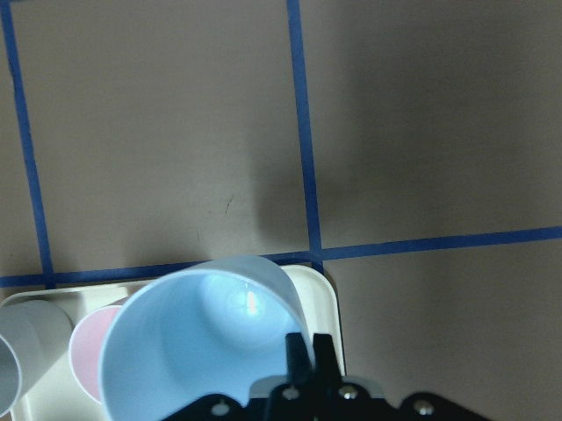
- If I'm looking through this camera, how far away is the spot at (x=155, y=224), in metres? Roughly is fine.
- I'd estimate 0.35 metres.
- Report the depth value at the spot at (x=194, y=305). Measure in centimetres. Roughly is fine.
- The spot at (x=194, y=305) sits about 22 centimetres away.
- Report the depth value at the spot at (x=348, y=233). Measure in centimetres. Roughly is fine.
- Somewhere near 34 centimetres.
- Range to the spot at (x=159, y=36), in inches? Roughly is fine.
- 13 inches.
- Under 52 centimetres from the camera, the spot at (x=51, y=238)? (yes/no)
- yes
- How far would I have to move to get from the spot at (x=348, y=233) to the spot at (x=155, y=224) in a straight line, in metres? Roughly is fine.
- I get 0.16 metres.
